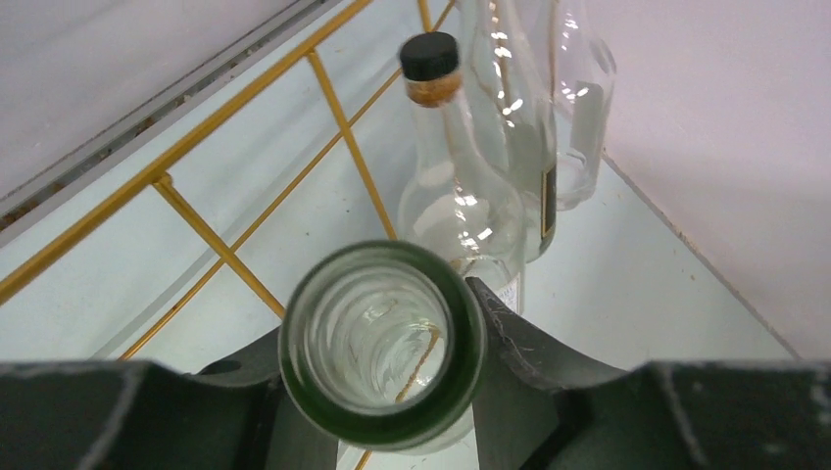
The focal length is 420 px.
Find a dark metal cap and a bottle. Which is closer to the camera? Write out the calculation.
Dark metal cap: at (428, 54), depth ~ 18.9 cm
Bottle: at (460, 208), depth ~ 25.8 cm
Depths: 18.9 < 25.8
Answer: dark metal cap
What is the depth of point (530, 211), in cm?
34.0
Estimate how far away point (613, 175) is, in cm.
55.2
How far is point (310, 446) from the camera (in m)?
0.075
